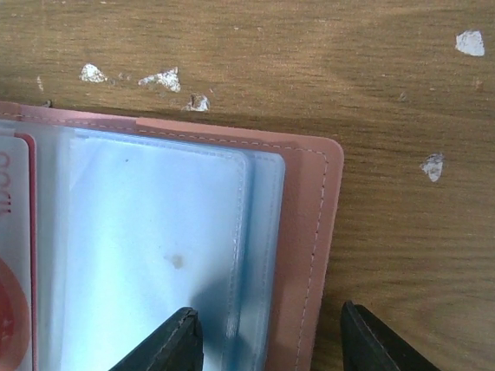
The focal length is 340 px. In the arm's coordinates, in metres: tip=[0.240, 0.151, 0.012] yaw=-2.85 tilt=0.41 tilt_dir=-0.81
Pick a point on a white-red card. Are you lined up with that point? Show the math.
White-red card: pixel (14, 169)
Going straight down, the gripper lands at: (272, 325)
Offset right in the picture ≈ -0.077 m
Offset up in the picture ≈ 0.045 m
Picture right, in the arm's axes = (cos(yaw), sin(yaw)) = (cos(-2.85), sin(-2.85)) = (-0.958, -0.287)
Picture up, in the arm's axes = (-sin(yaw), cos(yaw)) = (0.287, -0.958)
Move = offset right × picture right + offset up × picture up = -0.077 × (-0.958, -0.287) + 0.045 × (0.287, -0.958) = (0.087, -0.021) m
New position = tip + move = (0.240, 0.151) + (0.087, -0.021) = (0.327, 0.130) m
Length of the move = √(0.087² + (-0.021)²) = 0.089 m
Lined up (within 0.02 m)? 0.089 ≥ 0.02, so no
